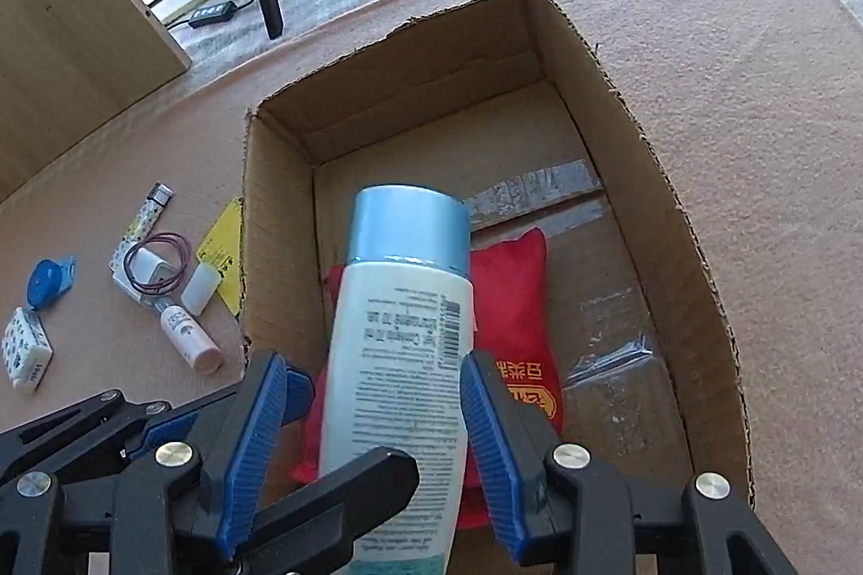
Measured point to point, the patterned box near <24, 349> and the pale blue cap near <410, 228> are 391 mm apart.
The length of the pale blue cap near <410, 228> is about 41 mm.
